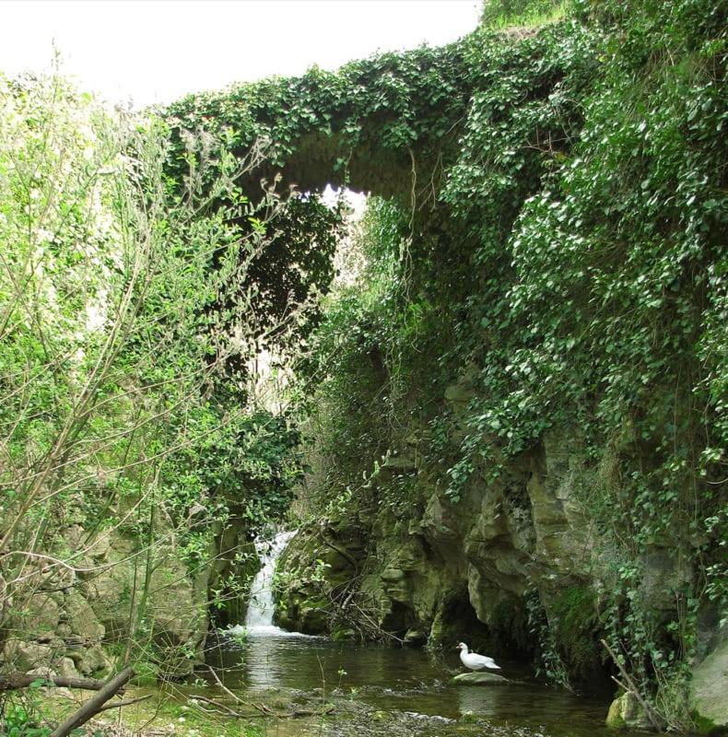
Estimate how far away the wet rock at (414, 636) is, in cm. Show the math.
Edge pixels: (403, 638), (427, 638)
Physical span: about 39.9 cm
Span in the image = 427 - 403 = 24 px
Focal length: about 730 px
Distance = focal length * physical span / span in the image = 730 * 39.9 / 24 = 1213.6 cm
